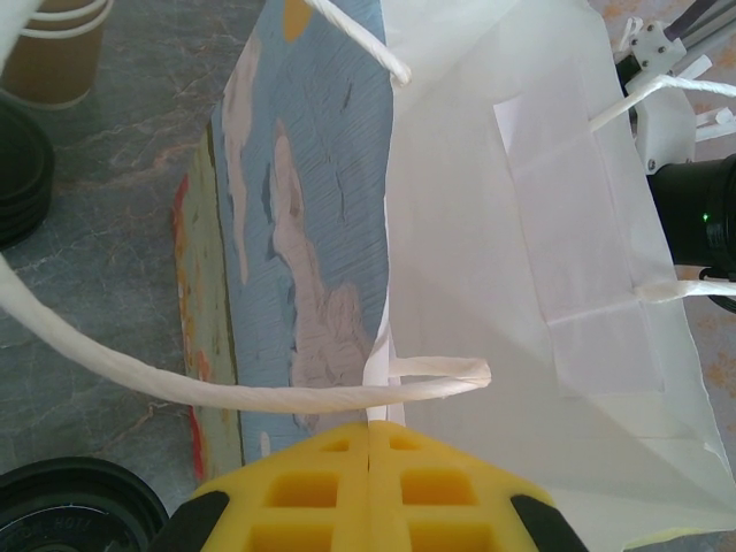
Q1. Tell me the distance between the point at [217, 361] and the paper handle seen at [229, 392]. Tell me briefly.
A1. They're about 16.4 centimeters apart.

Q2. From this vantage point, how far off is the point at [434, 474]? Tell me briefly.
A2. The depth is 7.1 centimeters.

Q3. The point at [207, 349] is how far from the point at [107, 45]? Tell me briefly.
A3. Straight line: 26.2 centimeters.

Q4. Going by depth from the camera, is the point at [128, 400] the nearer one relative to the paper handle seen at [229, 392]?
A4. no

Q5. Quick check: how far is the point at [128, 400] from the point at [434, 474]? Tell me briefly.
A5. ~28.2 centimeters

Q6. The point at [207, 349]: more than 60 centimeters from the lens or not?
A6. no

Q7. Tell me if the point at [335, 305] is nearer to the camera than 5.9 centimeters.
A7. no

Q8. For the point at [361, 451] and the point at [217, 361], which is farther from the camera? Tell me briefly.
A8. Farther: the point at [217, 361]

